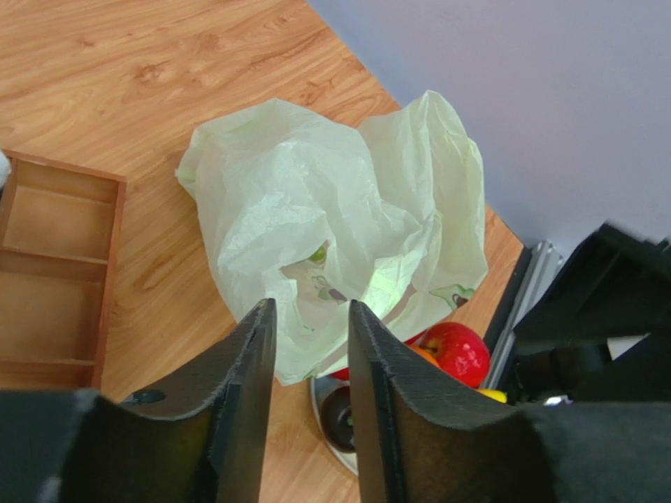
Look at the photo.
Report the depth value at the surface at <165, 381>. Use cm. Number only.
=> 8.0
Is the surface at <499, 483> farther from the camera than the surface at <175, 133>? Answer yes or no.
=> No.
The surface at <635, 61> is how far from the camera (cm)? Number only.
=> 64.2
